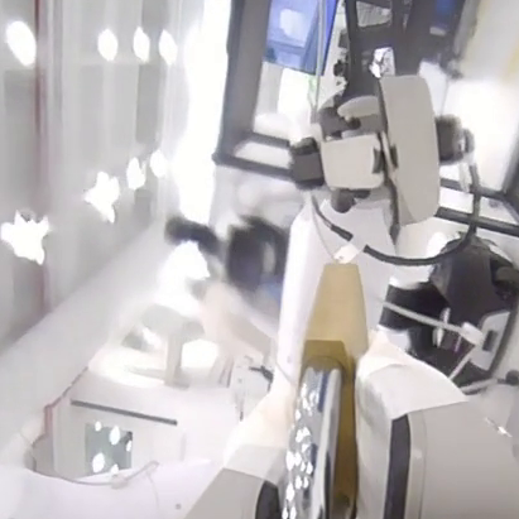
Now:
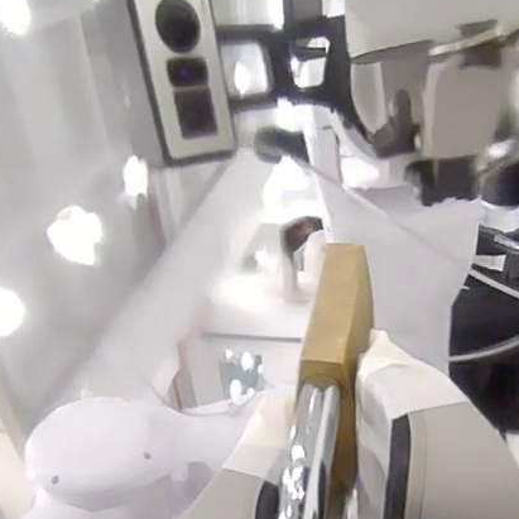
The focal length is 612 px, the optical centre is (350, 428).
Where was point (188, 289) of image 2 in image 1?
[66, 355]
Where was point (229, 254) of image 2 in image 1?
[114, 327]
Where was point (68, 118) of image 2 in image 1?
out of view
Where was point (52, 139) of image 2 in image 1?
out of view
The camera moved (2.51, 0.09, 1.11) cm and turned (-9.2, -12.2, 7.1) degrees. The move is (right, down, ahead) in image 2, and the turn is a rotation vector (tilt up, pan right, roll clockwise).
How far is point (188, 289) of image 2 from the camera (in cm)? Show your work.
Same point in image 1: (66, 355)
Lens distortion: small
Corrected for the turn = (66, 355) rotated by (9.2, 12.2, -7.1) degrees = (194, 288)
Shift in x = 194 - 188 = 6 px, too small to triangulate
Depth by eye ≈ 531.3 cm
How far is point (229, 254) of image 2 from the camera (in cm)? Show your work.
Same point in image 1: (114, 327)
Lens distortion: small
Corrected for the turn = (114, 327) rotated by (9.2, 12.2, -7.1) degrees = (232, 253)
Shift in x = 232 - 229 = 3 px, too small to triangulate
Depth by eye ≈ 547.4 cm
